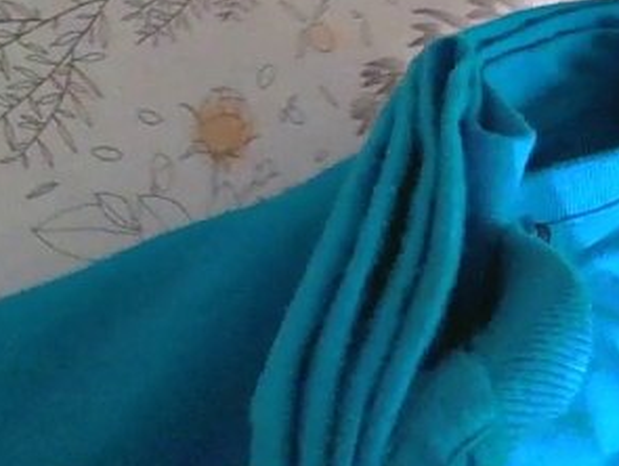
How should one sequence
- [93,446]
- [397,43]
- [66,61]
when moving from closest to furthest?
[93,446] < [66,61] < [397,43]

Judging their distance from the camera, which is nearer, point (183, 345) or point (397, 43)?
point (183, 345)

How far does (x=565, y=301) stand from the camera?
0.277ft

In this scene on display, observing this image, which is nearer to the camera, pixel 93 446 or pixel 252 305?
pixel 93 446

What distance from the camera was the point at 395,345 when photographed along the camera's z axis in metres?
0.079

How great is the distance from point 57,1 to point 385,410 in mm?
160

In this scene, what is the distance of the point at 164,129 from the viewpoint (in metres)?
0.210

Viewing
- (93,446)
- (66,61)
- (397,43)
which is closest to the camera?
(93,446)

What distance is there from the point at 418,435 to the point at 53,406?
0.393 feet

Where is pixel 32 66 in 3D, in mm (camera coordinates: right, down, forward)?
(-65, -39, 193)

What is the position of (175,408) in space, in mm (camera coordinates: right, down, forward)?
(-30, 40, 187)

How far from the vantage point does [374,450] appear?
0.073 metres

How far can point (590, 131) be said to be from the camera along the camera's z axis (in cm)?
17.7

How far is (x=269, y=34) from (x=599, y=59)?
0.098 m

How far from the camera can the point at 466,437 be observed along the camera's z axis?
0.075 meters

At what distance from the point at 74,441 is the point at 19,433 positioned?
0.45 inches

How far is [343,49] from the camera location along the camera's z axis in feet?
0.822

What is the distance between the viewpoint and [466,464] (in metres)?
0.075

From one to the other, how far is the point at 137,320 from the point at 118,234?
2.2 cm

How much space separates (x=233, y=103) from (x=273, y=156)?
1.8 centimetres

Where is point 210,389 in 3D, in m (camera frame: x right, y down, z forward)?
(-0.023, 0.037, 0.193)

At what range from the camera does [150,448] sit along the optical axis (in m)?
0.182

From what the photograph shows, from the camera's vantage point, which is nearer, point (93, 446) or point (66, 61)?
point (93, 446)
